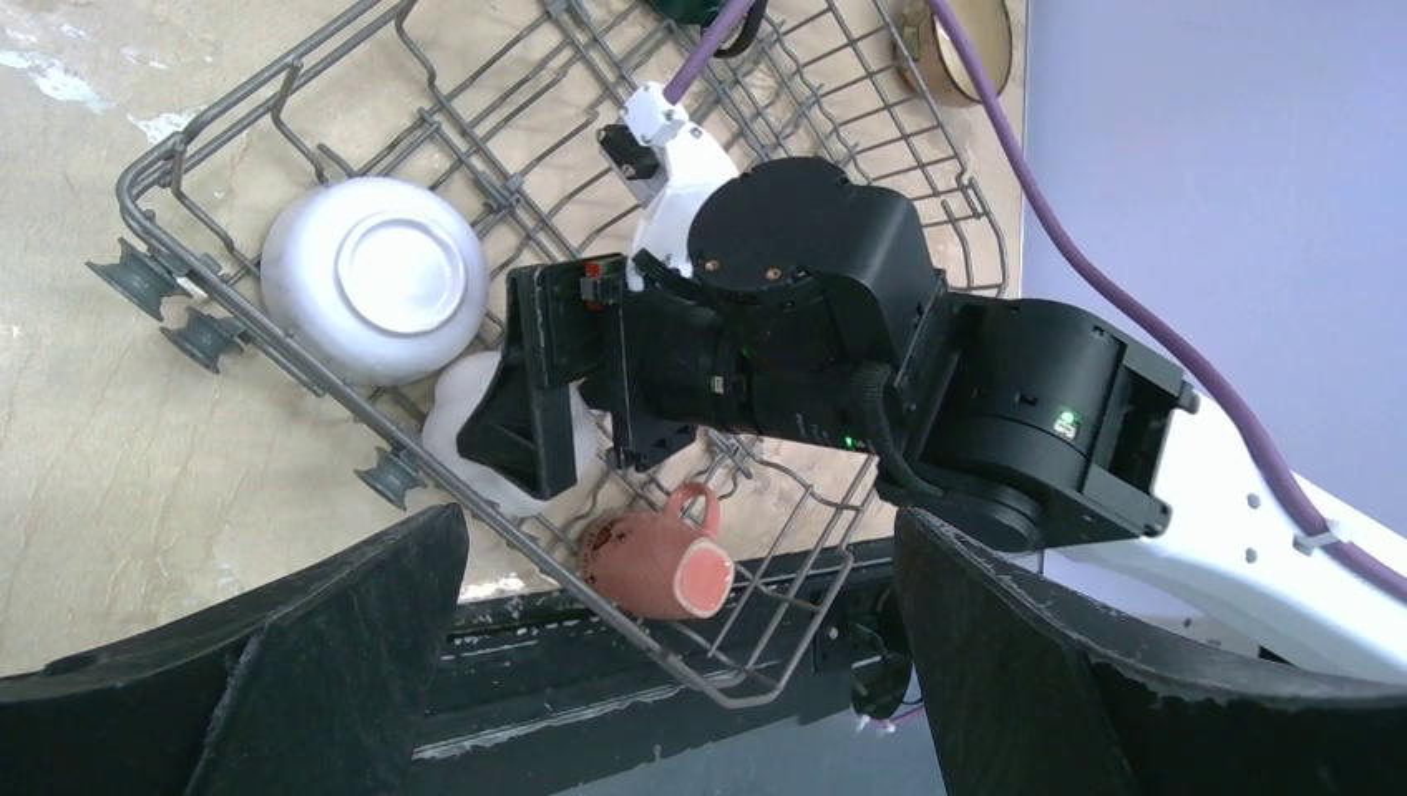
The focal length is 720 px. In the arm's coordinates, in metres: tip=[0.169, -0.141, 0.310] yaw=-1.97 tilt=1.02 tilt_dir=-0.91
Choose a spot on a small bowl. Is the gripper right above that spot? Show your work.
Small bowl: at (374, 269)
Where the gripper would land: (389, 454)
Offset right in the image ≈ -0.002 m
Offset up in the image ≈ 0.086 m
Image right, in the arm's axes = (cos(yaw), sin(yaw)) = (cos(-1.97), sin(-1.97)) = (-0.389, -0.921)
Image up, in the arm's axes = (-sin(yaw), cos(yaw)) = (0.921, -0.389)
Move = offset right * image right + offset up * image up = -0.002 * (-0.389, -0.921) + 0.086 * (0.921, -0.389) = (0.080, -0.032) m
Target = tip + move = (0.169, -0.141) + (0.080, -0.032) = (0.249, -0.173) m
Distance to move = sqrt(0.080^2 + (-0.032)^2) = 0.086 m
Lined up (within 0.02 m)? 0.086 >= 0.02, so no
